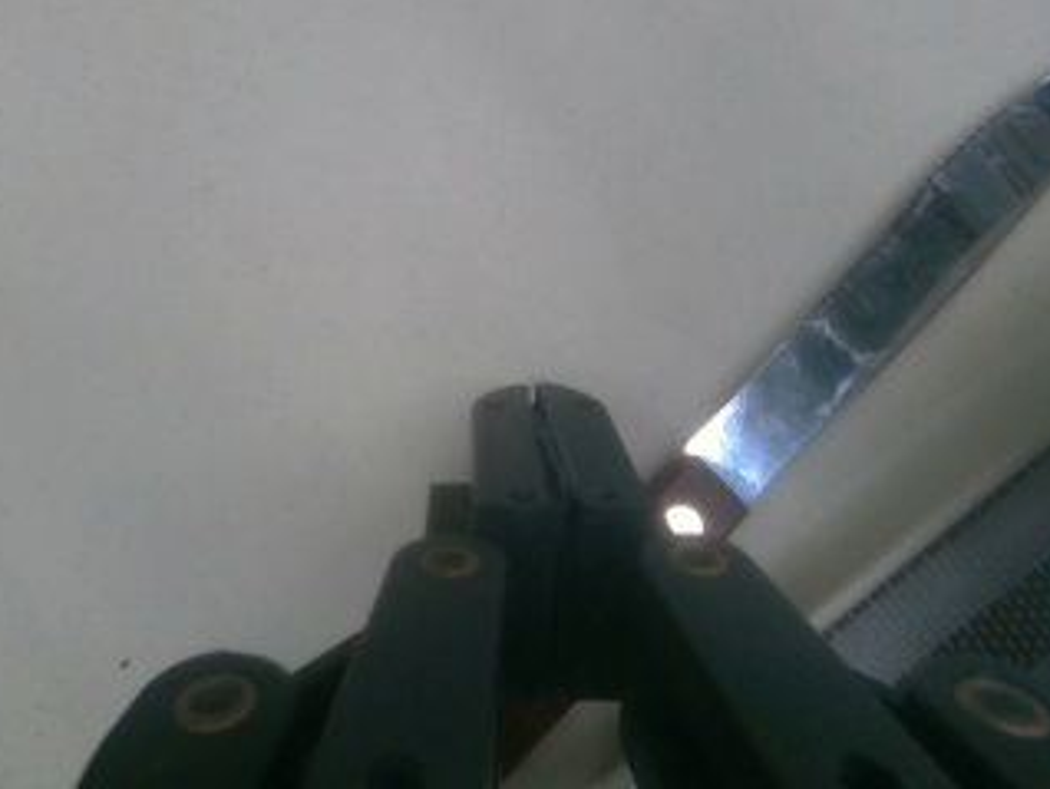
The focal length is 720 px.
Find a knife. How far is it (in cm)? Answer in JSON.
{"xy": [906, 295], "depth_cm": 12.3}
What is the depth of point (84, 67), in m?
0.125
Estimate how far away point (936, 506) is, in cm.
11.8
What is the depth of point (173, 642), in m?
0.118
